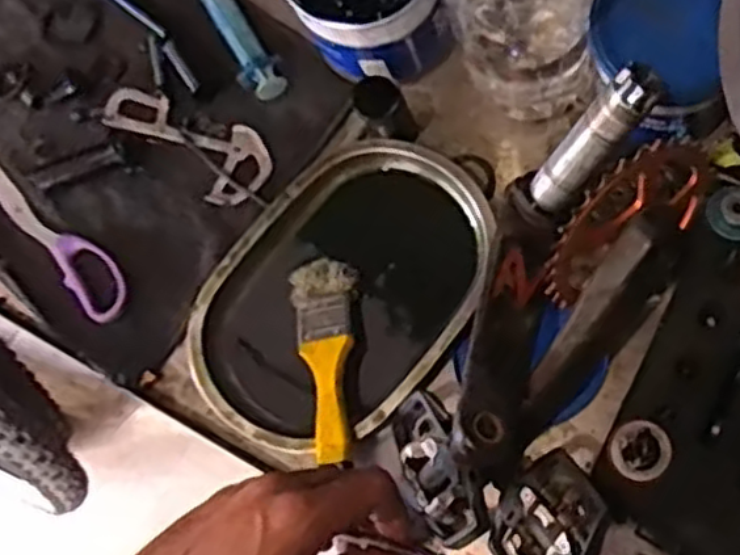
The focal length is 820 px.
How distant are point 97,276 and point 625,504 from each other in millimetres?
393

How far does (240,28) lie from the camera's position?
665mm

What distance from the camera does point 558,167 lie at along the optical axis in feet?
1.721

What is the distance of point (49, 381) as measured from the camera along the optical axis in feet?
5.419

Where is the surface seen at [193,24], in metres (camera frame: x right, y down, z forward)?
(-0.115, -0.179, 0.660)

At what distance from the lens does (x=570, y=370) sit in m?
0.497

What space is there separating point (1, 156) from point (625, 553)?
1.689 ft

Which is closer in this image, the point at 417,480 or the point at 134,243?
the point at 417,480

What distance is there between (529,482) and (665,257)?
163mm

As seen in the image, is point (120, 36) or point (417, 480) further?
point (120, 36)

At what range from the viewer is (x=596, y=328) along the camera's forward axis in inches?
19.05

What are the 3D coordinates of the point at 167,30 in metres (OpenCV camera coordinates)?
(-0.133, -0.174, 0.664)

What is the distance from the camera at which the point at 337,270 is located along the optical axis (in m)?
0.587

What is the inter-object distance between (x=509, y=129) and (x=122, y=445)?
3.788 feet

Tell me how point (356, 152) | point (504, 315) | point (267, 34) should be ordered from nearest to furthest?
point (504, 315), point (356, 152), point (267, 34)

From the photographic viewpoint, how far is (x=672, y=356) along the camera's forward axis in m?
0.494

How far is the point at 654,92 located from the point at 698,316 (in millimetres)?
146

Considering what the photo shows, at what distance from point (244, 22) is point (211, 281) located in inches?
7.96

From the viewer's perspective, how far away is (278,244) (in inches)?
24.29

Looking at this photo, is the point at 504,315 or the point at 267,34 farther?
the point at 267,34

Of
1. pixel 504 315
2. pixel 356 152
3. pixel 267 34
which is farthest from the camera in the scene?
pixel 267 34

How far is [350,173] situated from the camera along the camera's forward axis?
2.012 ft

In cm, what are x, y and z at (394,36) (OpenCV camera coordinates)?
(2.2, -15.5, 56.2)
